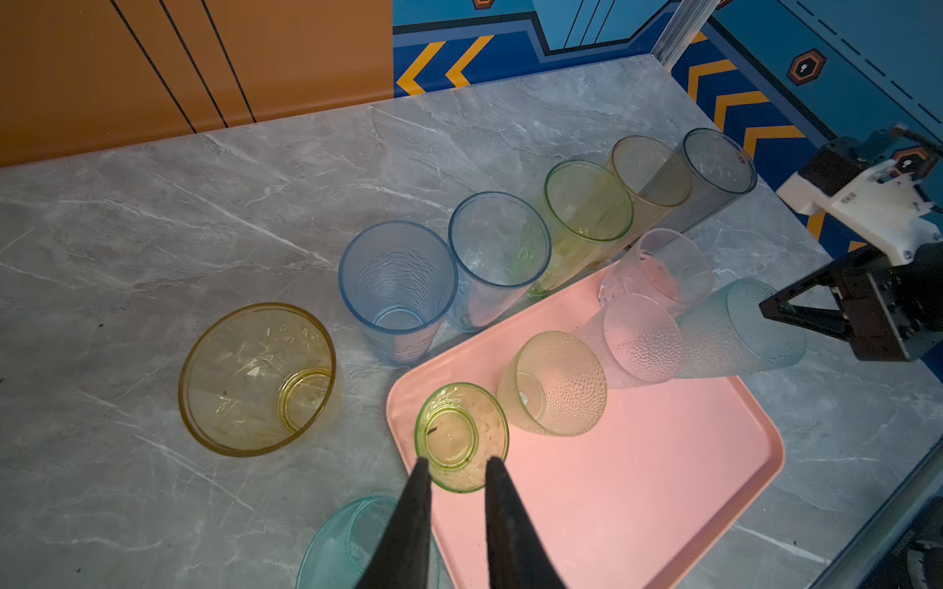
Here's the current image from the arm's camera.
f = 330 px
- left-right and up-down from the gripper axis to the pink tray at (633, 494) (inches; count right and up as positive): [7, -9]
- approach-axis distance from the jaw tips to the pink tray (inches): 6
